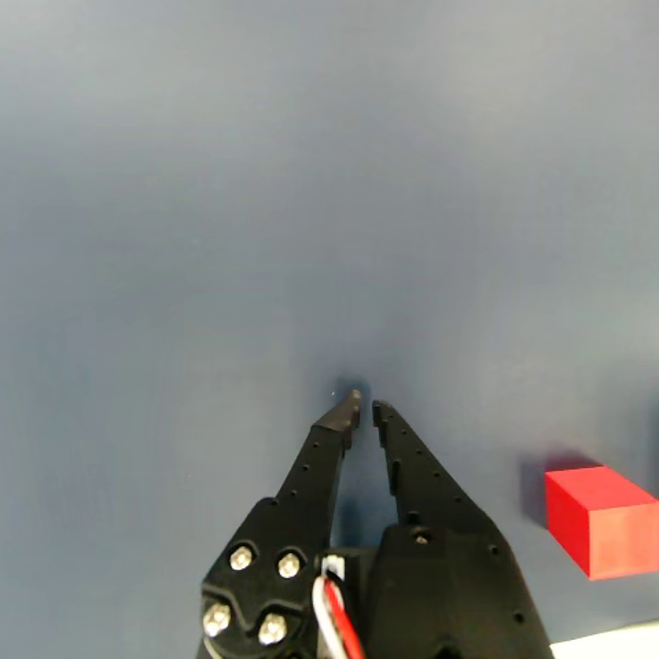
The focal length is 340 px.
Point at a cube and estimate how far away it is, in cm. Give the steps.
Location: (603, 519)
Endpoints: (602, 465), (605, 578)
Size in the image = √((605 − 602)² + (578 − 465)²) = 113 px
Real size ≈ 4.5 cm
Distance = focal length × real size ÷ size in the image = 340 × 4.5 ÷ 113 = 13.5 cm
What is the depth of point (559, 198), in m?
0.152
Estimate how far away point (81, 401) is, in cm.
15.8
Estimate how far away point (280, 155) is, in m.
0.152
